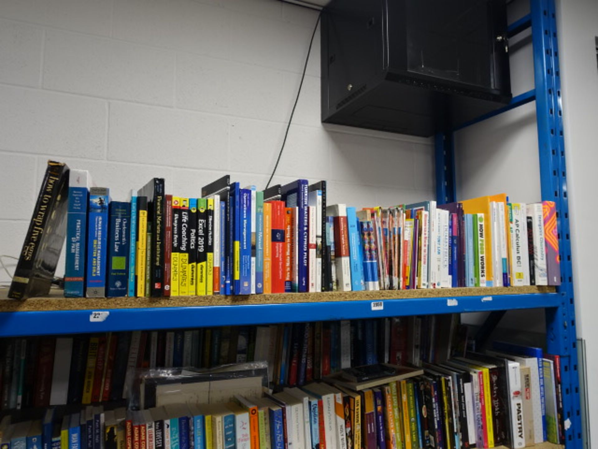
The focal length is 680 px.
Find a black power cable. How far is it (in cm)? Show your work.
Pixel: (295, 100)
Endpoints: (267, 188), (320, 11)
Apparent size = √((320 - 267)² + (188 - 11)²) = 185 px
Physical size ≈ 64.1 cm
Depth = focal length × physical size / apparent size = 680 × 64.1 / 185 = 235.6 cm
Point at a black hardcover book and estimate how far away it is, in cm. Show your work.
Pixel: (43, 236)
Endpoints: (27, 297), (62, 163)
Apparent size = √((62 - 27)² + (297 - 163)²) = 138 px
Physical size ≈ 29.6 cm
Depth = focal length × physical size / apparent size = 680 × 29.6 / 138 = 145.9 cm
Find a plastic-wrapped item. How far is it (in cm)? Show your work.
Pixel: (196, 384)
Endpoints: (128, 390), (267, 377)
Apparent size = √((267 - 128)² + (390 - 377)²) = 140 px
Physical size ≈ 37.3 cm
Depth = focal length × physical size / apparent size = 680 × 37.3 / 140 = 181.2 cm
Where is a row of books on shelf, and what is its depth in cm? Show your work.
Pixel: (277, 240)
Endpoints: (26, 240), (557, 245)
Apparent size = √((557 - 26)² + (245 - 240)²) = 531 px
Physical size ≈ 134.3 cm
Depth = focal length × physical size / apparent size = 680 × 134.3 / 531 = 172.0 cm
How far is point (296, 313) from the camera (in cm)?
169.8
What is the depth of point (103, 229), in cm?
154.5
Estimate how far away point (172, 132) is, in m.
2.162
